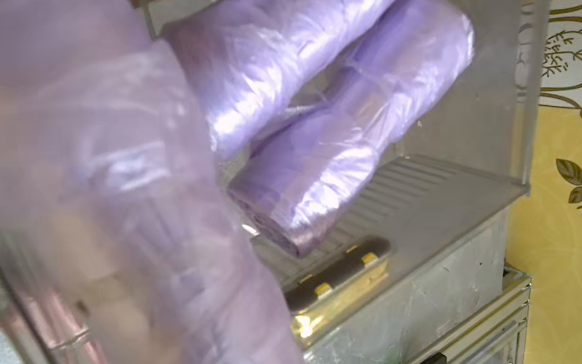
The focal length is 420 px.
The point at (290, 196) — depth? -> About 0.14 metres
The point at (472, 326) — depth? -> About 0.61 metres
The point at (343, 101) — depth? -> About 0.15 metres
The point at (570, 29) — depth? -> About 0.57 metres
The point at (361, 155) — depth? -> About 0.15 metres
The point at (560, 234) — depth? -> About 0.63 metres
